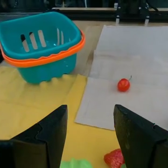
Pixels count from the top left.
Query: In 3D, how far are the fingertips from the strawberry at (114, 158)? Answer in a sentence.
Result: It's 11.5 cm.
